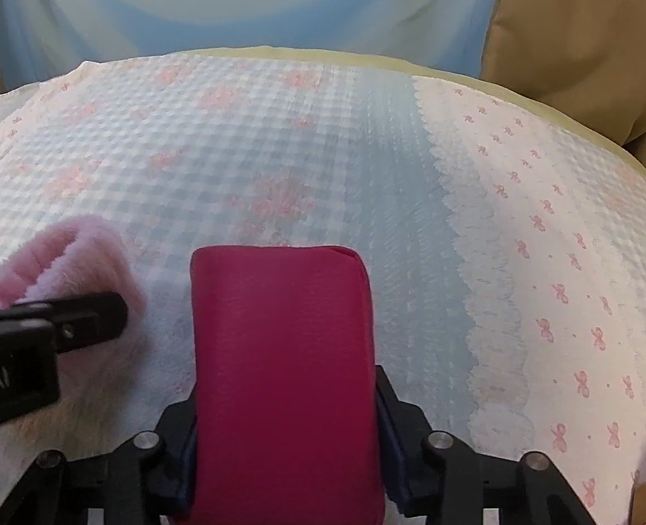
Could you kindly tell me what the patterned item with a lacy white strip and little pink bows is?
It is a quilt or bedspread in pale blue, white and pink.

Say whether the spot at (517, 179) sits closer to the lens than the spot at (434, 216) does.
No

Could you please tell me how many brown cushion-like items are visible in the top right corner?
Just one.

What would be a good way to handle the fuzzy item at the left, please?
Grip it gently, since it looks soft and plush and could snag on the hard black parts.

